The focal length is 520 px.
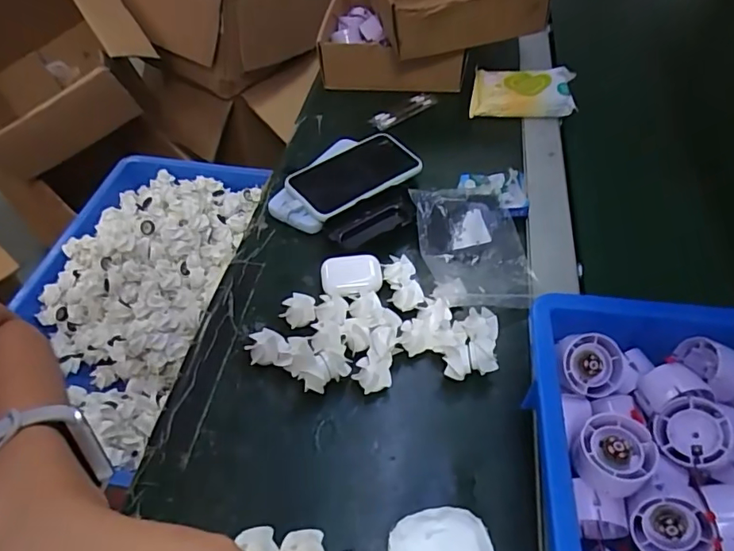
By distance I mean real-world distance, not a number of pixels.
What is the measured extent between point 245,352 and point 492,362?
0.219 m

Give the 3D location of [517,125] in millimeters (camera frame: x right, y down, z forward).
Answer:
(204, -202, 697)

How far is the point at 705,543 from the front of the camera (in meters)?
0.316

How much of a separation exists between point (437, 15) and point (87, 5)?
881 millimetres

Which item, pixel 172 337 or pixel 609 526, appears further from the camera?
pixel 172 337

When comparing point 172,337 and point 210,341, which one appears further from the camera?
point 172,337

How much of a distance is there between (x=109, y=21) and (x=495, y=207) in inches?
40.24

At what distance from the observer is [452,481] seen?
1.307ft

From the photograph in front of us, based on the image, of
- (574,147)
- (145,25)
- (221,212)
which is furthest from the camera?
(145,25)

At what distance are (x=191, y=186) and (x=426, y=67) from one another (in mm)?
467

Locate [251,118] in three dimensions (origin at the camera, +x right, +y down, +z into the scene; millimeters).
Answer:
(-312, -424, 1395)

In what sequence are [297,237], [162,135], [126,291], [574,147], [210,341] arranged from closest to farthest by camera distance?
[210,341], [297,237], [574,147], [126,291], [162,135]

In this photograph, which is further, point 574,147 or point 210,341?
point 574,147

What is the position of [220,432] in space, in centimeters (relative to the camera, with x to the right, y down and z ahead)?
(-12.1, 12.9, 42.5)

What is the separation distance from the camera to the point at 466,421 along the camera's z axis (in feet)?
1.402

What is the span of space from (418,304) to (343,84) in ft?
1.342

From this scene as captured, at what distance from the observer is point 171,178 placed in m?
0.939

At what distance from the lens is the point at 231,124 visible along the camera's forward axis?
1.400 m

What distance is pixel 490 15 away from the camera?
65.0 centimetres

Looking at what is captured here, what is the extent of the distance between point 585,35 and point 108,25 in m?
1.021

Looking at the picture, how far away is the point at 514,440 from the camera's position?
0.410 m

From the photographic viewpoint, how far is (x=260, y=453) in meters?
0.411

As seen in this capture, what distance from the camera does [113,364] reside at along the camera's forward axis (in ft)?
2.364
